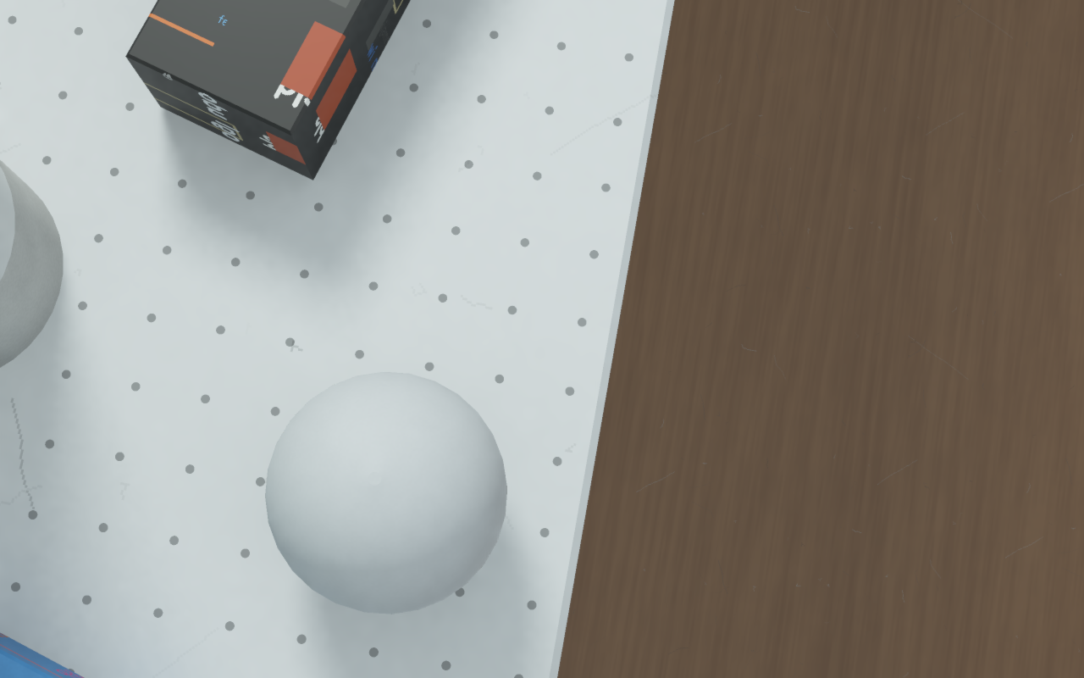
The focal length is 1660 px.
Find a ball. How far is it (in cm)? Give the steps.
Location: (386, 492)
Opposite edges: (351, 608), (421, 377)
Apparent span = sqrt((421 - 351)^2 + (608 - 377)^2) = 241 px
Physical span ≈ 5.5 cm
Depth = focal length * physical span / apparent span = 1660 * 5.5 / 241 = 37.9 cm
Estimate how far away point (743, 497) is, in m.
1.310
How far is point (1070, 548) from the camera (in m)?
1.301
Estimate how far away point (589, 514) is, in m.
1.308
